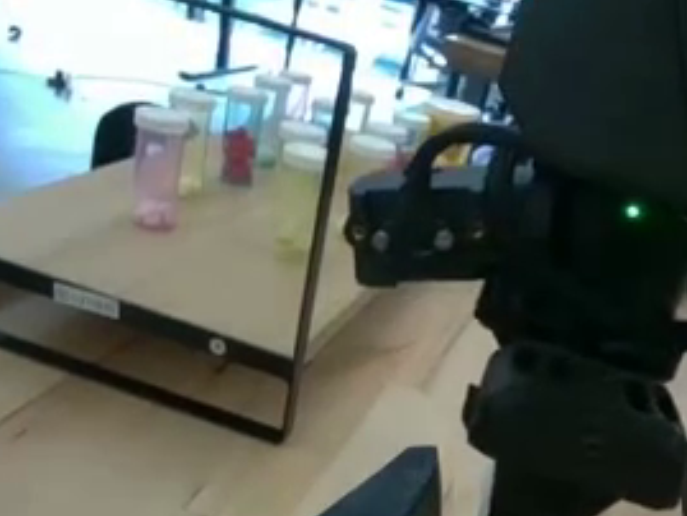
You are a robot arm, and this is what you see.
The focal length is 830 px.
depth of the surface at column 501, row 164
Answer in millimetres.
247 mm.
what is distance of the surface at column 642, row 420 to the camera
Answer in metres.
Close to 0.193 m.
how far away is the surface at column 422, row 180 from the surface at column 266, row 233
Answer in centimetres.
They're about 26.4 cm apart.
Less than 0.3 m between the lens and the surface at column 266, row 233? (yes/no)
No
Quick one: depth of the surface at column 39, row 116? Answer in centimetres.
The camera is 304.3 cm from the surface at column 39, row 116.
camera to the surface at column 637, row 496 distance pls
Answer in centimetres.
The surface at column 637, row 496 sits about 19.2 cm away.
